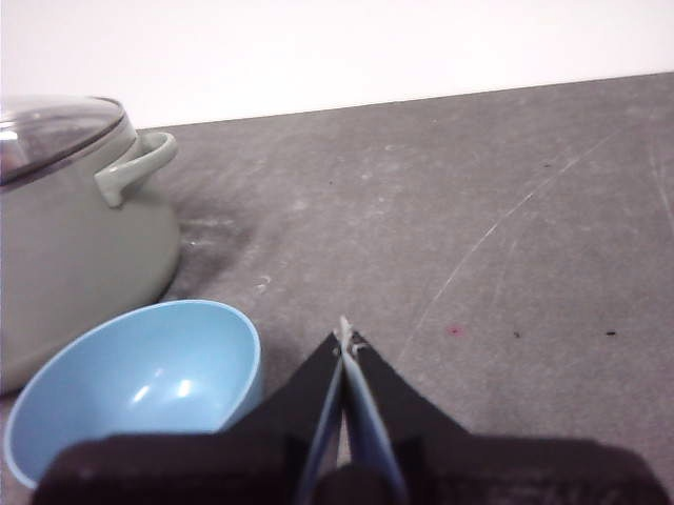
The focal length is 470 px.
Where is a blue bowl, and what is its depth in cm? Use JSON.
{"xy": [172, 367], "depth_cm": 28.7}
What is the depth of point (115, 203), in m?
0.312
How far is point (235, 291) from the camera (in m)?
0.383
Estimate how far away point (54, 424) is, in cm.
24.4
